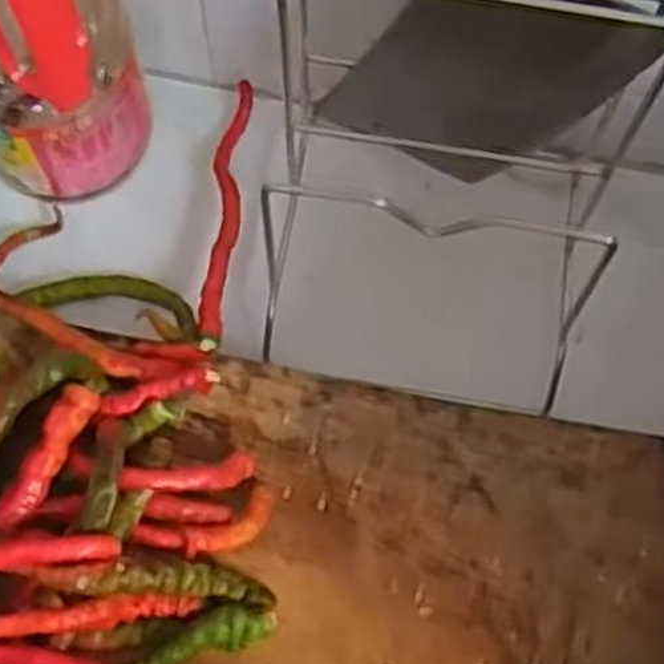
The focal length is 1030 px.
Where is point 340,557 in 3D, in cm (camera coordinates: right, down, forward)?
(0.4, 10.8, 49.3)

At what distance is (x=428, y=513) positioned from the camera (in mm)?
498

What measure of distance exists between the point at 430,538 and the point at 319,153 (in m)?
0.22

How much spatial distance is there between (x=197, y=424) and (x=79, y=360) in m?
0.07

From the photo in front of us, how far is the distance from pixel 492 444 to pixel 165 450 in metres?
0.16

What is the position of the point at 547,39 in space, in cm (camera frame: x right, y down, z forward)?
(9.5, -13.0, 46.7)

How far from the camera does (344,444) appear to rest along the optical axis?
0.51 meters

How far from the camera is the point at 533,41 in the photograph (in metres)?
0.47

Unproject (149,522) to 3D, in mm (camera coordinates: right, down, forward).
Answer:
(-85, 89, 471)

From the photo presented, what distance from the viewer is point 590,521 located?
1.618 ft

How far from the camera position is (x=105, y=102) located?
52.1cm

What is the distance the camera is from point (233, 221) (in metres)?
0.57

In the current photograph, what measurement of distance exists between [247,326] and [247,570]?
0.497 ft

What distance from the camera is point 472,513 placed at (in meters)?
0.50

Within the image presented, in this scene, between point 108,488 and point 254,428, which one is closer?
point 108,488

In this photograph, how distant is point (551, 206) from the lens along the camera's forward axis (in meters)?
0.59

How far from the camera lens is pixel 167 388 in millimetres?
490

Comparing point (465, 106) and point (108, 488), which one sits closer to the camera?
point (108, 488)

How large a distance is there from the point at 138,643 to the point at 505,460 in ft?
0.64

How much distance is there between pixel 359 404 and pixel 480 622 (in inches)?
4.65
